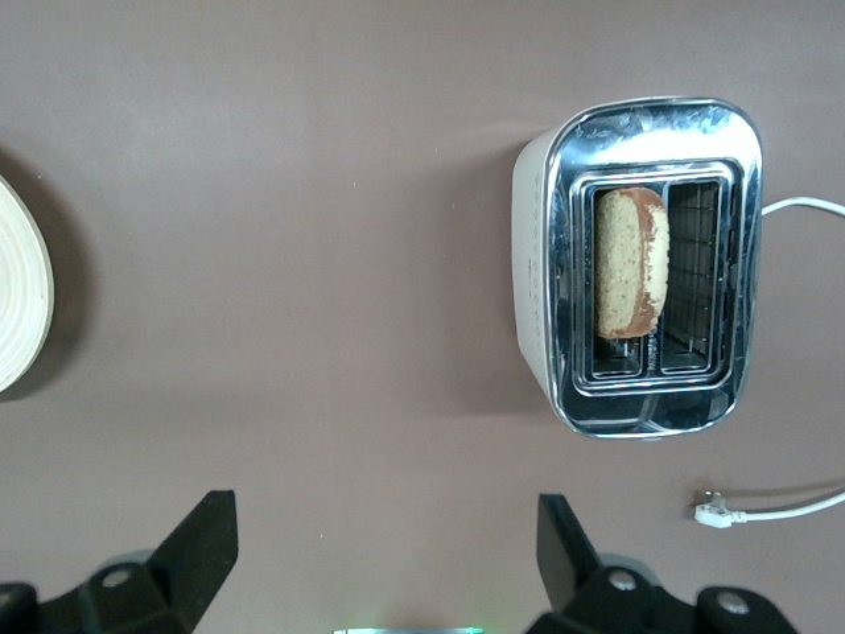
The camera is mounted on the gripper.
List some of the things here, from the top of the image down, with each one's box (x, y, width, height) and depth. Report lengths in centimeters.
1. silver white toaster: [512, 98, 250, 339], 34.5 cm
2. white plate: [0, 177, 54, 214], 52.0 cm
3. bread slice: [593, 188, 76, 151], 34.1 cm

